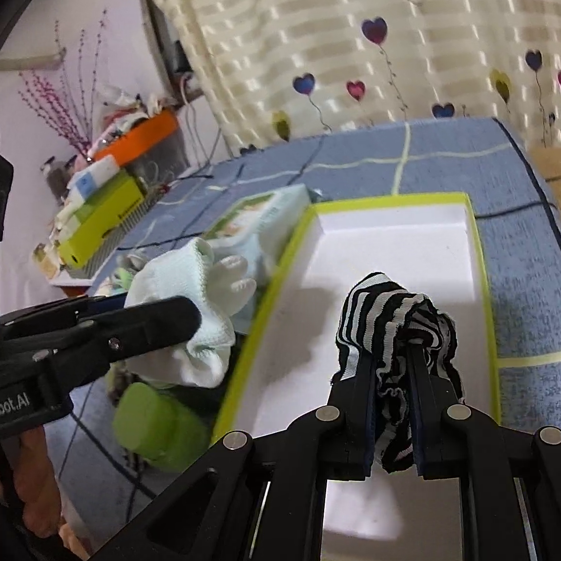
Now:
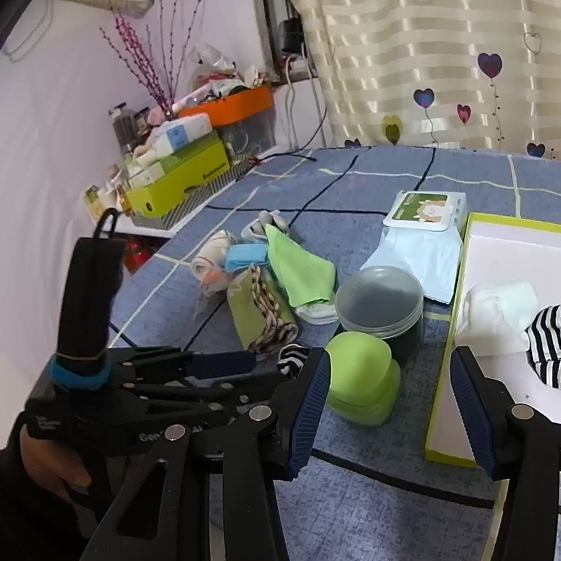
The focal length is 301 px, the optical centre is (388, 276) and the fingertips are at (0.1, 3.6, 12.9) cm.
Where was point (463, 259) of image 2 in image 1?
[279, 268]
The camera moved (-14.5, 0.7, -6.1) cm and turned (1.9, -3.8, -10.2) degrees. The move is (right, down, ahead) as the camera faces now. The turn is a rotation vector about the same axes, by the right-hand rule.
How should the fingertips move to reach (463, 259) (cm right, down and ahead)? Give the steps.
Same point in image 1: (279, 268)
Lens distortion: small
Corrected for the turn = (279, 268) rotated by (-1.9, 3.8, 10.2) degrees = (303, 261)
Parallax in x = 303 - 463 = -160 px
Pixels from centre = 303 - 388 = -85 px
Depth = (focal length * move right - pixels from centre * move ahead) / parallax = (301 * (-14.5) - (-85) * (-6.1)) / (-160) = (-4364.5 - 518.5) / (-160) = -4883 / (-160) = 30.5 cm
Right of the camera: about 7.8 cm
Down from the camera: about -1.8 cm
From the fingertips = (right, down, depth) - fingertips = (7.8, -1.8, 30.5) - (0.1, 3.6, 12.9) = (7.7, -5.4, 17.6) cm
Between the fingers? no
